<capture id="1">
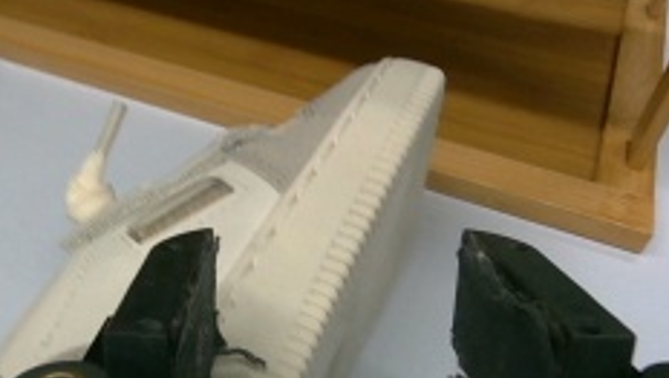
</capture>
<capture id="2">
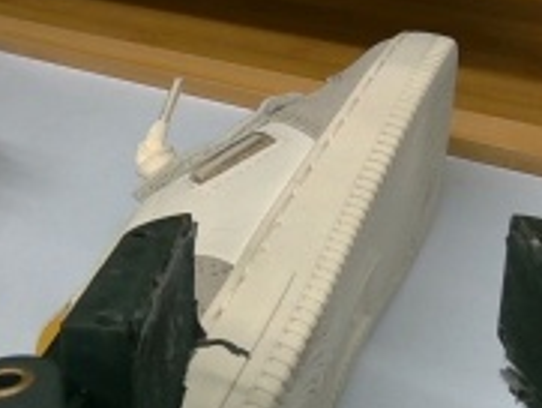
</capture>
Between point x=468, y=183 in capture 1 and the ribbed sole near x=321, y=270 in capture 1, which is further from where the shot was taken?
Point x=468, y=183 in capture 1.

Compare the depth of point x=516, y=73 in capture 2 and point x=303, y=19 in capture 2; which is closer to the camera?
Point x=516, y=73 in capture 2.

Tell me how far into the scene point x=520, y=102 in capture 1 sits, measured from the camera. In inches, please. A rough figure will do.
~11 inches.

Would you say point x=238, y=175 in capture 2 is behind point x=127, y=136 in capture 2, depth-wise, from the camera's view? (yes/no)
No.

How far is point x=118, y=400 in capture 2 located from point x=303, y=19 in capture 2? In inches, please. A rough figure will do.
~12 inches.

